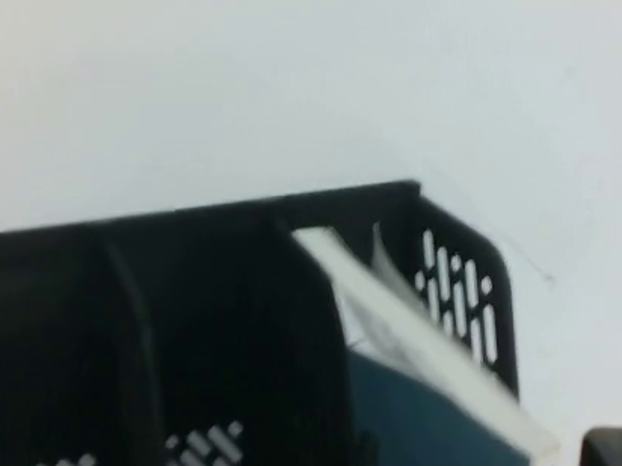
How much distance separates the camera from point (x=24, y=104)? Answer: ~0.387 metres
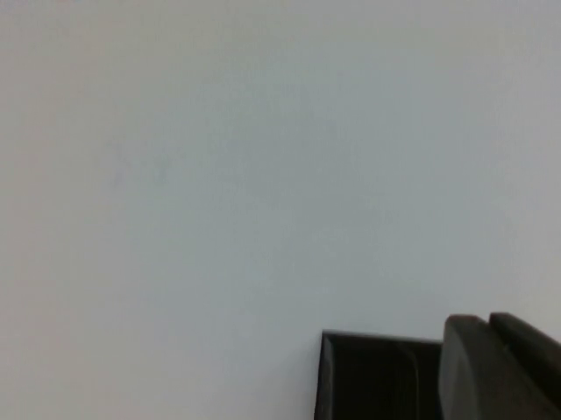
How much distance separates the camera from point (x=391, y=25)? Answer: ~0.553 metres
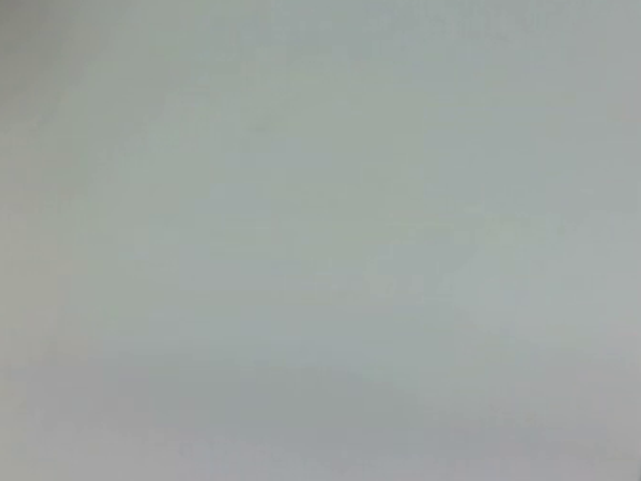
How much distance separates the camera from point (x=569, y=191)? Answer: ~0.413 metres
